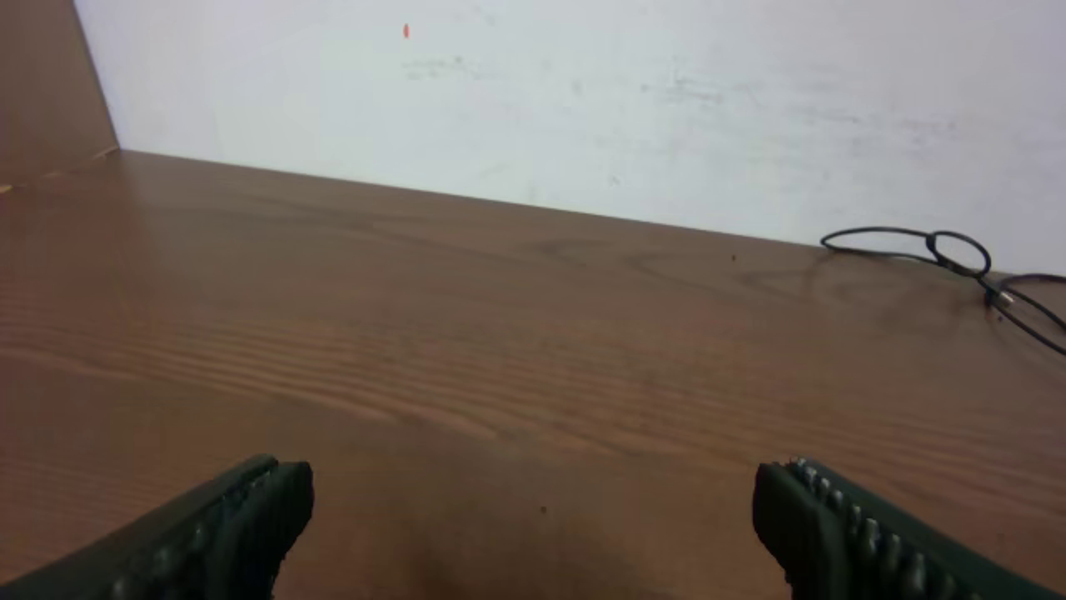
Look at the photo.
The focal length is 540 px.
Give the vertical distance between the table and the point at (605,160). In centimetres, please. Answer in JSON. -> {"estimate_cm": 6.0}
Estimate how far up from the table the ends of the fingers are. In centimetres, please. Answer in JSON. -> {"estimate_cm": 16.0}
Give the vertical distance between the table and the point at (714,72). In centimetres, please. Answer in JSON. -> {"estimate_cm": 16.1}
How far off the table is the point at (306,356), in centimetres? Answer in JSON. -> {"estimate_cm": 0.0}
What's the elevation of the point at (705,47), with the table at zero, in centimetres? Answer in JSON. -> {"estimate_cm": 18.2}
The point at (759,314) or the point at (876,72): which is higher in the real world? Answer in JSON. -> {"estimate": "point at (876,72)"}
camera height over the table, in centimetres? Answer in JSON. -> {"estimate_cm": 24.0}
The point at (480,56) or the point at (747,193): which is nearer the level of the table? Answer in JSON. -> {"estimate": "point at (747,193)"}
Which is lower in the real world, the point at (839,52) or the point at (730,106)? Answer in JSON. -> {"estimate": "point at (730,106)"}
